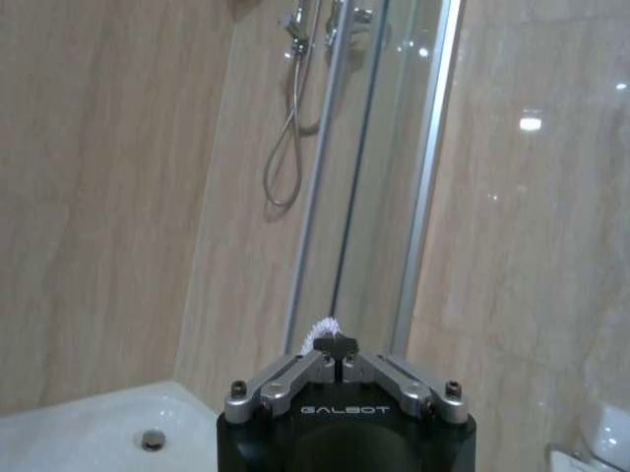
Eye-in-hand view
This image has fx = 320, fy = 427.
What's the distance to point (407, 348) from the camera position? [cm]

67.2 centimeters

